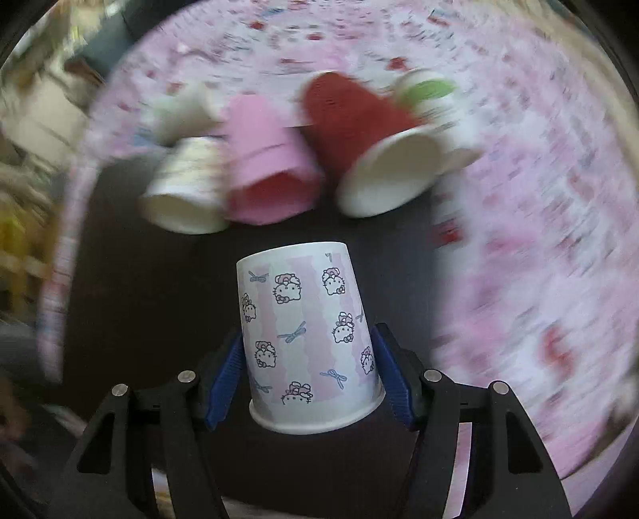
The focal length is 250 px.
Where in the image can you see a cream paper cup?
[184,188]

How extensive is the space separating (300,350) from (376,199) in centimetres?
13.7

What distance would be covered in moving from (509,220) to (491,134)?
9.9cm

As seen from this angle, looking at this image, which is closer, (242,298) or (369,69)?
(242,298)

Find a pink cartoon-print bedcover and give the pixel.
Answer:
[539,240]

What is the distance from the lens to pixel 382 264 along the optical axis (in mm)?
192

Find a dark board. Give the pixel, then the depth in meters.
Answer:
(120, 280), 0.229 meters

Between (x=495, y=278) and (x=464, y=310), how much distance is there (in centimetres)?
4.2

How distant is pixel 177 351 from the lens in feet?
0.664

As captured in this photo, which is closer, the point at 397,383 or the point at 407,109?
the point at 397,383

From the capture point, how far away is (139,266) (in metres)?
0.228

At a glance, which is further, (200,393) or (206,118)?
(206,118)

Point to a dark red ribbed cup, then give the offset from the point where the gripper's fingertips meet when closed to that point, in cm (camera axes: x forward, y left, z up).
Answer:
[360,132], offset (0.8, -3.1, 12.1)

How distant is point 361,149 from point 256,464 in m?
0.271

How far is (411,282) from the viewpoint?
186 mm

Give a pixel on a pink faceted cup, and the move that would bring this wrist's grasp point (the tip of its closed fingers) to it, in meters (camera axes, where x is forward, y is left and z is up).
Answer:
(268, 168), offset (0.025, 0.029, 0.101)

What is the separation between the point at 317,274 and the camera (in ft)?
0.312

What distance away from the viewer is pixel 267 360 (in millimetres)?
89

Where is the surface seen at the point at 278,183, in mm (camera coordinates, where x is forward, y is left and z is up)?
(164, 21, 57)

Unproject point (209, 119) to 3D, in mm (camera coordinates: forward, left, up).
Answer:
(230, 114, 167)

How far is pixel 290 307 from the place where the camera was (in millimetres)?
91

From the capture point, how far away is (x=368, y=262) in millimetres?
194
